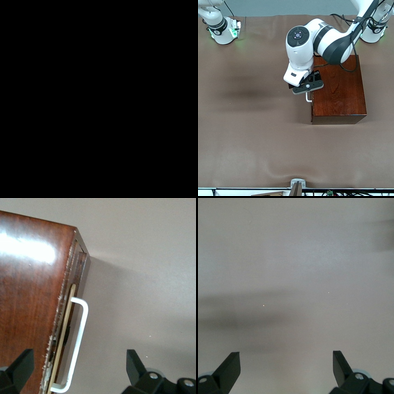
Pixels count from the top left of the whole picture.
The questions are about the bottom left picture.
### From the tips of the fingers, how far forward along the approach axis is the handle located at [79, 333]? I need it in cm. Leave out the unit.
9.2

